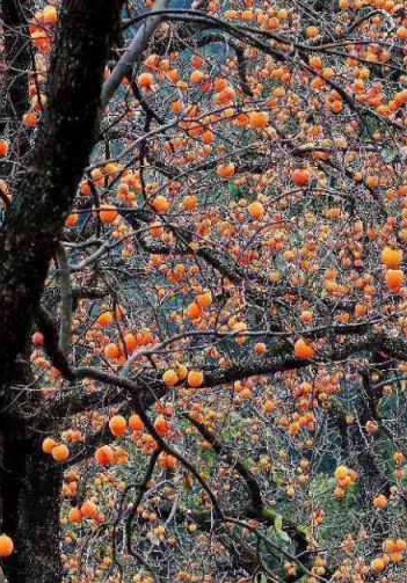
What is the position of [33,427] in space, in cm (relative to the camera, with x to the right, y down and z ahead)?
(-76, 60, 1140)

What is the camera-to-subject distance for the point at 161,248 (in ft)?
31.9

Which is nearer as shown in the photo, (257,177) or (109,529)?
(109,529)

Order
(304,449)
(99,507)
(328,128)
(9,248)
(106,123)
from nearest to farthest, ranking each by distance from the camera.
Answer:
(9,248) → (328,128) → (106,123) → (99,507) → (304,449)

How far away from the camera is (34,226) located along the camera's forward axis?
6.59m

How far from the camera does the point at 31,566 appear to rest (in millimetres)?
11532

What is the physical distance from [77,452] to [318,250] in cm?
315

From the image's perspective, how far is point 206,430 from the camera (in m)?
8.80

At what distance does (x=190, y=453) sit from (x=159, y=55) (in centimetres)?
306

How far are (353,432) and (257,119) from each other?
1101cm

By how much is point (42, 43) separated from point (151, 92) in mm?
1221

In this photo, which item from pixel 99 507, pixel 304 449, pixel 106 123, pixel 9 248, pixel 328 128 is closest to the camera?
pixel 9 248

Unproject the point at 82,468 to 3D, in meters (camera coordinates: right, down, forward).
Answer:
(-0.68, 1.00, 14.50)

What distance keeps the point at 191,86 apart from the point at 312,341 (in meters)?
2.57

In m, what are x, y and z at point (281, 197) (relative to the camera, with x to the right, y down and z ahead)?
(0.35, -0.42, 11.64)

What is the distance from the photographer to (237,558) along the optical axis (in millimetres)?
8606

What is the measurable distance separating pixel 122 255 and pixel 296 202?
3785 mm

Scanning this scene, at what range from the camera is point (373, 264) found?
41.9 feet

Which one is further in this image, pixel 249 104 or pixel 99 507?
pixel 99 507

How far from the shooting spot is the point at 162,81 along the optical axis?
1295 centimetres

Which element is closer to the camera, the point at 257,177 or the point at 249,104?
the point at 249,104

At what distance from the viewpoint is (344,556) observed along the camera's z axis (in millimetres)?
16551

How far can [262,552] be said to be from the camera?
21072 mm
